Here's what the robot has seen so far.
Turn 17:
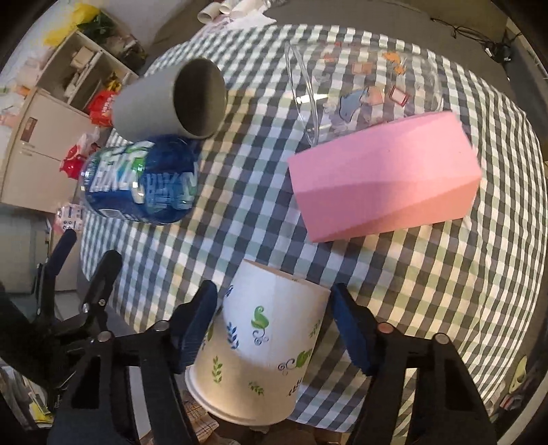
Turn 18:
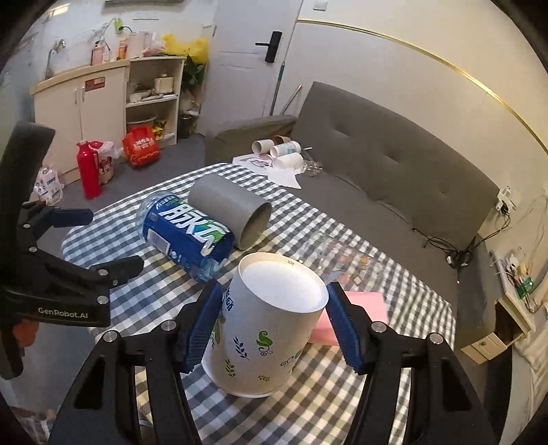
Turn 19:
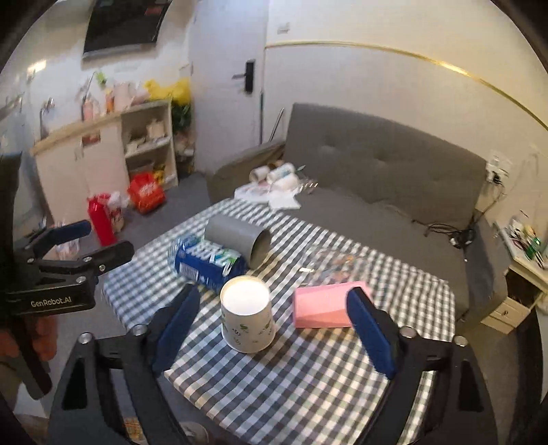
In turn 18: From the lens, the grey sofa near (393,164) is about 867 mm away.
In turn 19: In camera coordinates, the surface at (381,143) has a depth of 911 mm.
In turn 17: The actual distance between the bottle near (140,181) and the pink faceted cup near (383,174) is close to 132 mm.
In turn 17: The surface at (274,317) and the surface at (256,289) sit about 16 mm from each other.
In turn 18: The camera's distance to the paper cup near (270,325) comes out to 88 mm.
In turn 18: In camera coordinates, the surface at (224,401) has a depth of 139 mm.
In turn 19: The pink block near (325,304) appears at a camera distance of 241 mm.
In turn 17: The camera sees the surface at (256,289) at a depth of 94 mm.
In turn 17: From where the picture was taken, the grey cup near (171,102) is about 111 mm away.
